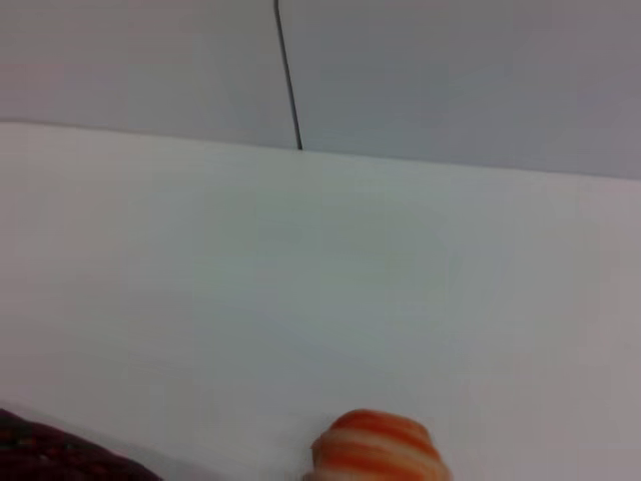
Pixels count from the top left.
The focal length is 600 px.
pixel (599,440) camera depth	11.5 inches.
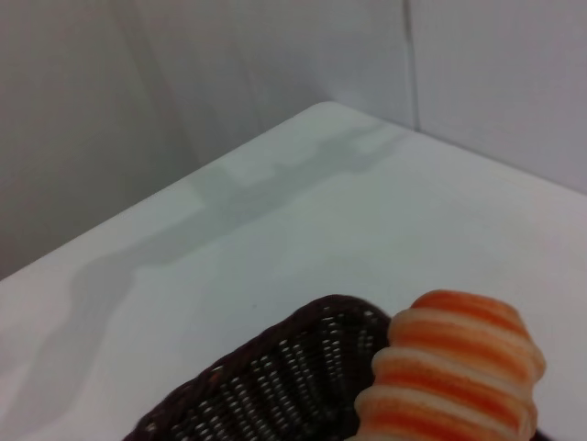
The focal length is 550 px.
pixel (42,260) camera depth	27.0 inches.
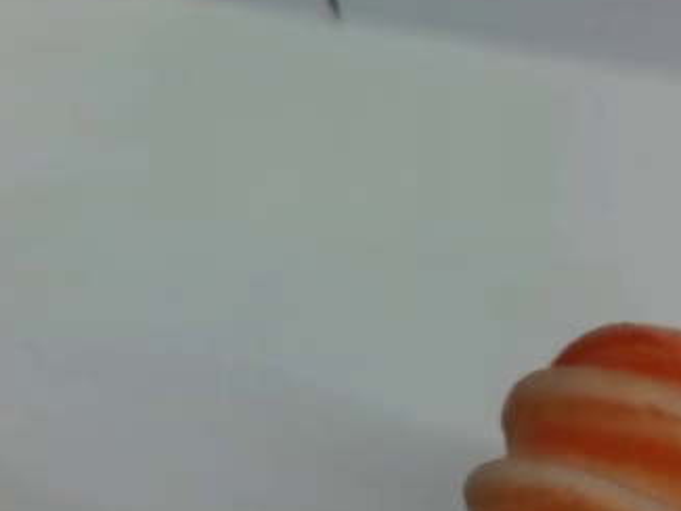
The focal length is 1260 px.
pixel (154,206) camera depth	16.9 inches.
